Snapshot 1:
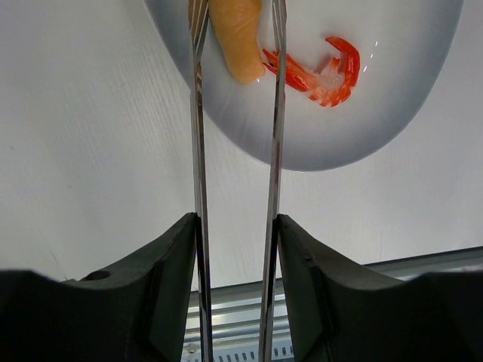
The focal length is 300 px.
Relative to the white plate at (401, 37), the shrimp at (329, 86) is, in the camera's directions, 48 millimeters to the left, 31 millimeters down and 12 millimeters forward.
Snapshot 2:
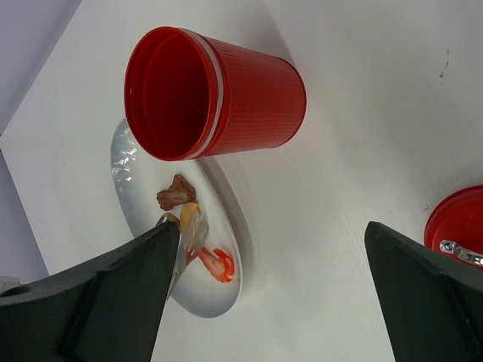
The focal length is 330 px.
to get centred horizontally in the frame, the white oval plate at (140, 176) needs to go right.
